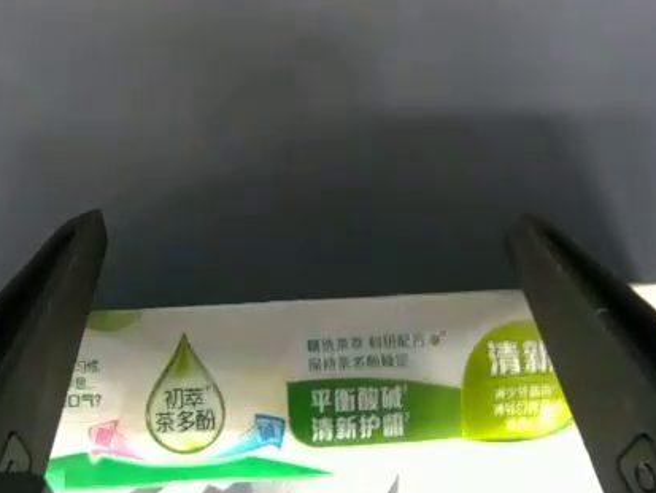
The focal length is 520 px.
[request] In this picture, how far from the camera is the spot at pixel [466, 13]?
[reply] 7.7 inches
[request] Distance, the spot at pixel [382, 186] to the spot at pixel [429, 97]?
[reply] 1.5 inches
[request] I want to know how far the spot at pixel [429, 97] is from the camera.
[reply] 7.4 inches
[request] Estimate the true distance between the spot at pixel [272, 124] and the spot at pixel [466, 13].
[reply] 3.3 inches
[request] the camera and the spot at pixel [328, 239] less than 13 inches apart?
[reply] yes
